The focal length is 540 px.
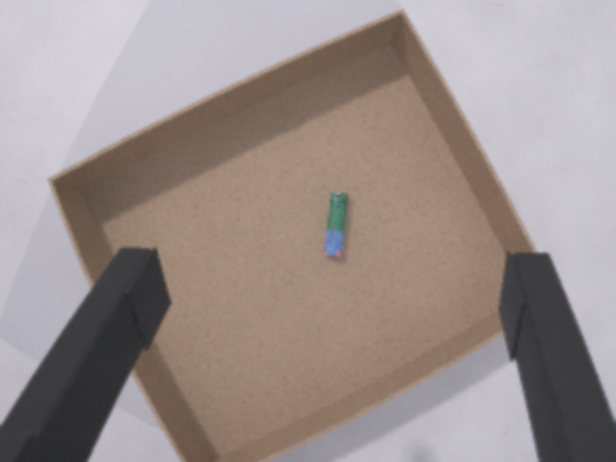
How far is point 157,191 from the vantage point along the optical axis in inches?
17.21

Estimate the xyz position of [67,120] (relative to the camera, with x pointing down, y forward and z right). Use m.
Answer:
(-0.092, 0.444, -0.217)

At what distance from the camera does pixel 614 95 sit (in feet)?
1.480

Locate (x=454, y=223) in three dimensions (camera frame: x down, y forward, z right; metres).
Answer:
(-0.005, 0.438, 0.121)

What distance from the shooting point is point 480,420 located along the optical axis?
431mm

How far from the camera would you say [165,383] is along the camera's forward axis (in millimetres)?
418

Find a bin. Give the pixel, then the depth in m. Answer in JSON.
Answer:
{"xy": [259, 232], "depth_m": 0.436}

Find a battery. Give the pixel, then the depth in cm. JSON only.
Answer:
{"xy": [336, 223], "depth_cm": 42.3}

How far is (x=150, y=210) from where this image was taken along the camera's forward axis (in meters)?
0.436

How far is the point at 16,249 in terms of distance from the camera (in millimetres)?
436

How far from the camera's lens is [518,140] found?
17.60 inches

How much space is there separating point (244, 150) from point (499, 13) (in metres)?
0.269

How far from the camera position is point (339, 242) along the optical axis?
0.423m
